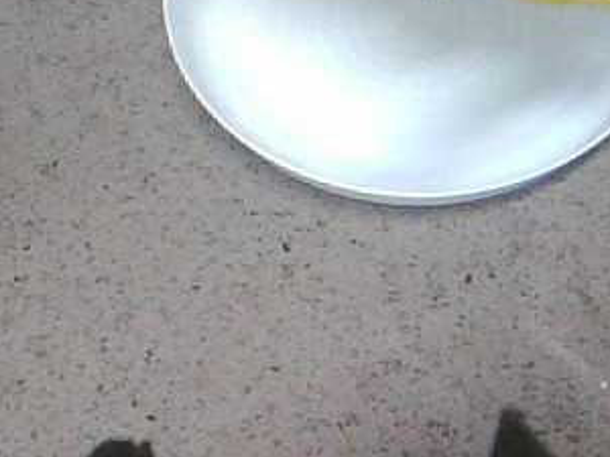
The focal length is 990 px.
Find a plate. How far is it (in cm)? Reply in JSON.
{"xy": [389, 90], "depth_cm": 35.6}
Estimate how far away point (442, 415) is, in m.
0.306
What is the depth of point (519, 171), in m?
0.335
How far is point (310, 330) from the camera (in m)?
0.321
